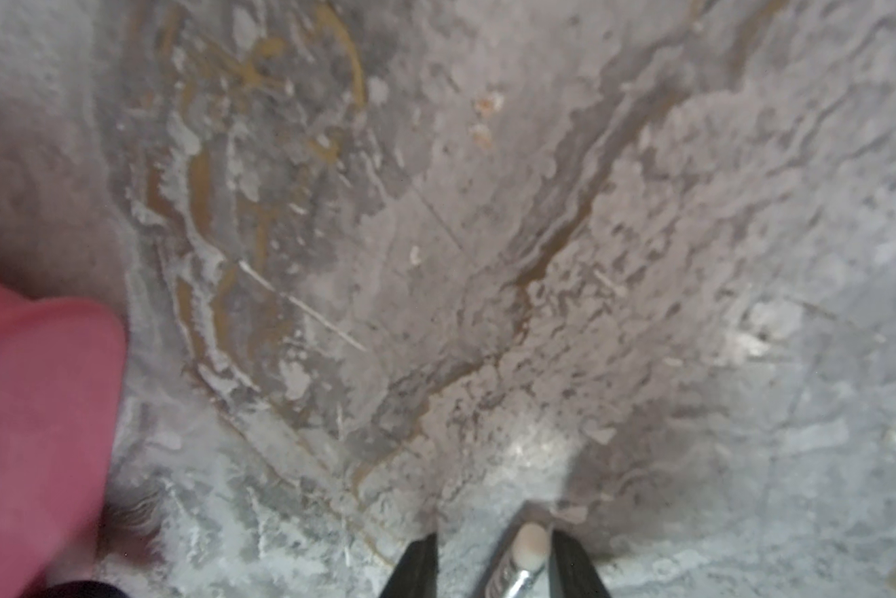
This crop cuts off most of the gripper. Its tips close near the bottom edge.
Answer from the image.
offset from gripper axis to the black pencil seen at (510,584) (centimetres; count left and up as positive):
-0.2, -0.7
